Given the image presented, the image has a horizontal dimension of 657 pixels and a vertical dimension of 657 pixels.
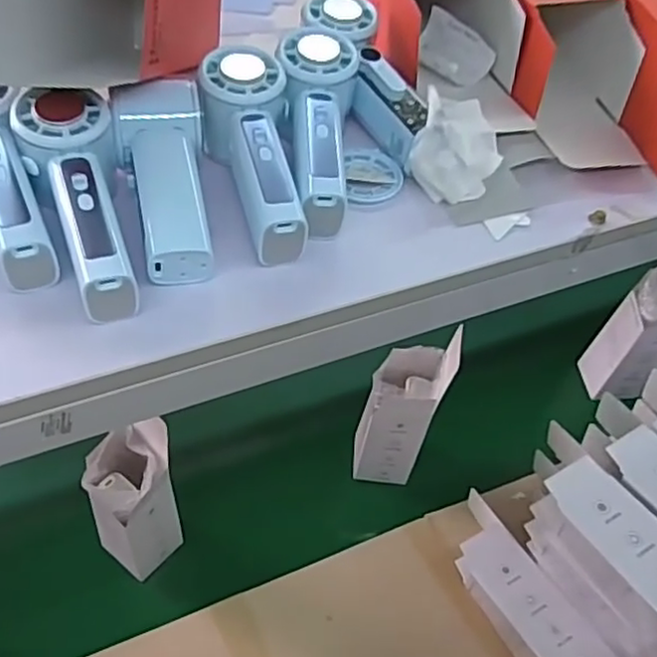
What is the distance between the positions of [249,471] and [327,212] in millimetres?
706

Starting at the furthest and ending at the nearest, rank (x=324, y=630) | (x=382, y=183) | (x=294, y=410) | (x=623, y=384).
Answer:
(x=294, y=410) → (x=623, y=384) → (x=324, y=630) → (x=382, y=183)

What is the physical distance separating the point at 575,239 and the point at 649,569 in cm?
32.1

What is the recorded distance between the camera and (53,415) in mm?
370

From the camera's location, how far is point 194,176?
1.435ft

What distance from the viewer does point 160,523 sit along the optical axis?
685 mm

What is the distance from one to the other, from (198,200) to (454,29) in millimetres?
294

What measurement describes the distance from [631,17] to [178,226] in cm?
37.8

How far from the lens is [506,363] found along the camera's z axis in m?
1.028

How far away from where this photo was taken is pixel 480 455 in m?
1.035

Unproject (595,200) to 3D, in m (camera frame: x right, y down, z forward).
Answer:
(0.192, -0.088, 0.514)

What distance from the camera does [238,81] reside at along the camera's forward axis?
0.461 m

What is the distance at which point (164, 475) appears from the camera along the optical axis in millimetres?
641

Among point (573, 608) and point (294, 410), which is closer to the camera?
point (573, 608)

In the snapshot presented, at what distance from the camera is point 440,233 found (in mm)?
479

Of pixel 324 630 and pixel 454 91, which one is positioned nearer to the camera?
pixel 454 91

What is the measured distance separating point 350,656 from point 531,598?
213 millimetres

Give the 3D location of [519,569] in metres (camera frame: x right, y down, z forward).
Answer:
(0.214, 0.275, 0.726)

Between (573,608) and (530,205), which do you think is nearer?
(530,205)

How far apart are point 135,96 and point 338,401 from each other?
2.242ft

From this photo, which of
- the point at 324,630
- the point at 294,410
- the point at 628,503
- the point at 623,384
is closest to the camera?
the point at 628,503

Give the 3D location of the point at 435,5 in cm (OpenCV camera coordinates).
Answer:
(8.4, -25.7, 59.4)

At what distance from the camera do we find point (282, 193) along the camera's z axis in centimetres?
42.1
